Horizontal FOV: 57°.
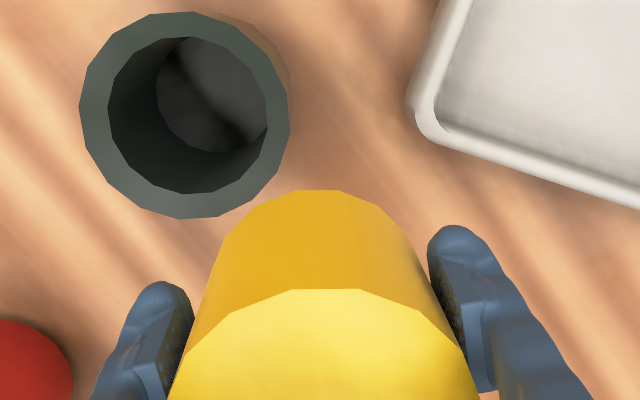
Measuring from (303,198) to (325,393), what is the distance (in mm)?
70

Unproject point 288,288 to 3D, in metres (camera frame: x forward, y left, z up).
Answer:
(0.122, 0.007, -0.019)

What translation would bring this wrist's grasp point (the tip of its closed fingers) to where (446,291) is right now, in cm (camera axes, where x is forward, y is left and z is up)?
(-2.5, -3.4, 0.8)

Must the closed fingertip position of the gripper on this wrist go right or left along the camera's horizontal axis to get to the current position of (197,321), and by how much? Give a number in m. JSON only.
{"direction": "left", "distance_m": 0.027}

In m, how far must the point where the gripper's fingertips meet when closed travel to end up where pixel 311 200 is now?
0.03

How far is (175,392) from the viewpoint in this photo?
12.7 cm

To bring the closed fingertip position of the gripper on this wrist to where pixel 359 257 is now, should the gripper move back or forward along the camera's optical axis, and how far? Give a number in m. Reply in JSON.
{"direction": "back", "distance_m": 0.035}

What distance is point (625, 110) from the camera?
0.900 feet

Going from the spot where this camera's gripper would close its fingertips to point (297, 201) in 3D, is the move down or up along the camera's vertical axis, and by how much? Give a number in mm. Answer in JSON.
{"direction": "up", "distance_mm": 31}

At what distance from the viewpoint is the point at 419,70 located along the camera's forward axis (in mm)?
254

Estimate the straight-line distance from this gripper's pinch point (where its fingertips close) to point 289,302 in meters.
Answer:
0.05

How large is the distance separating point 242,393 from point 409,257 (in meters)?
0.06

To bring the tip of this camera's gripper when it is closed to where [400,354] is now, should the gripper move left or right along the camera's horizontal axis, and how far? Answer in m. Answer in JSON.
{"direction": "right", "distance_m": 0.018}

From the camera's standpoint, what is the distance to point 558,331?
314mm

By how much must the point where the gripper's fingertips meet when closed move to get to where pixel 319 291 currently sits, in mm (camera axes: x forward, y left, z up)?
(-53, -2, 12)

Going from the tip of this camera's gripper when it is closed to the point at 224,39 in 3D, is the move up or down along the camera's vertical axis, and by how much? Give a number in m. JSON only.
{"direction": "up", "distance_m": 0.085}

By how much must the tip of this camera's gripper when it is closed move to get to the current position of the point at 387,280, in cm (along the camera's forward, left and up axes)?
(-4.1, -1.7, 1.3)

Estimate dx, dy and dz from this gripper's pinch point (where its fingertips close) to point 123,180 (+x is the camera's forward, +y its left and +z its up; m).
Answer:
(0.034, 0.068, 0.038)

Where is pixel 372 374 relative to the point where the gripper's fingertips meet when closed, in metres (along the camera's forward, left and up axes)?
(-0.052, -0.013, -0.005)

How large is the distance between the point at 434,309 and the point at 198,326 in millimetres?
55
